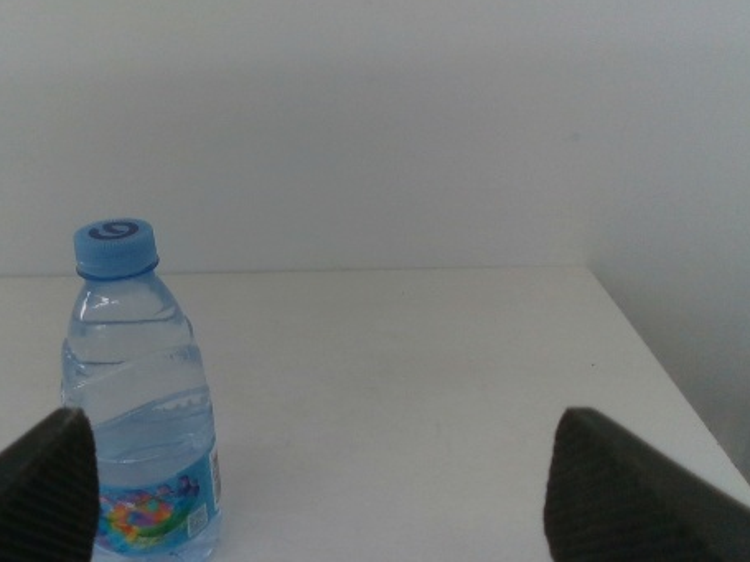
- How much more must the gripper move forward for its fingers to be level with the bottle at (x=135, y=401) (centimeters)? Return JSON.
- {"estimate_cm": 17.0}
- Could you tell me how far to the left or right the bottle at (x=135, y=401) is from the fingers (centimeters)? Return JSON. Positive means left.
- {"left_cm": 6.7}
